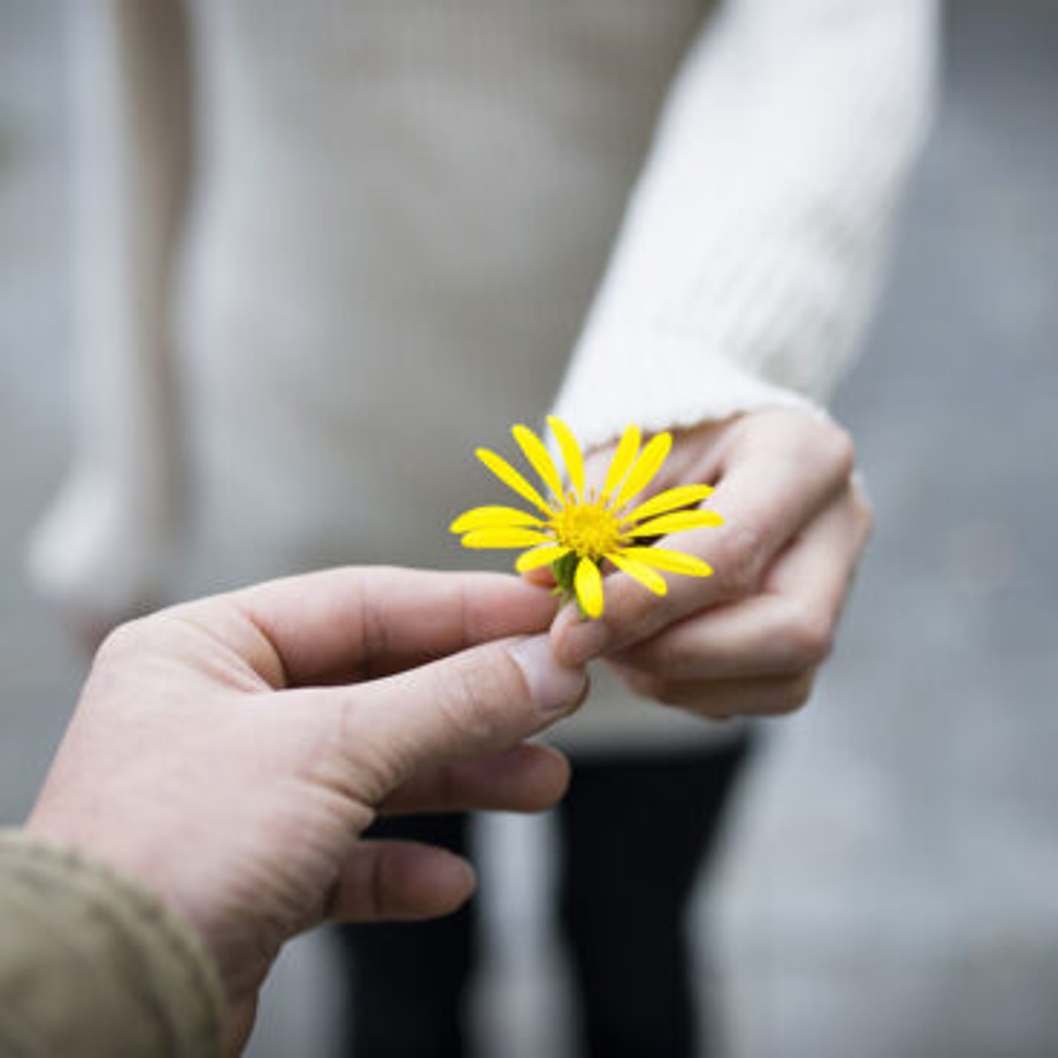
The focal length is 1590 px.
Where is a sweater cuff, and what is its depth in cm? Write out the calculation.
Position in the image: (661, 387)
Opposite edges: (563, 387), (820, 405)
Span in the image = sqrt((820 - 563)^2 + (405 - 387)^2) = 258 px
Physical span ≈ 7.7 cm
Distance from the camera = focal length * physical span / span in the image = 1590 * 7.7 / 258 = 47.5 cm
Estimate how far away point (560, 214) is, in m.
0.649
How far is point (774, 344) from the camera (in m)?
0.513
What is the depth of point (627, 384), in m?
0.473
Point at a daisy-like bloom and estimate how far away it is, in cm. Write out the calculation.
Position in the image: (589, 517)
Opposite edges: (456, 520), (719, 523)
Span in the image = sqrt((719 - 456)^2 + (523 - 520)^2) = 263 px
Physical span ≈ 7.2 cm
Distance from the camera = focal length * physical span / span in the image = 1590 * 7.2 / 263 = 43.5 cm
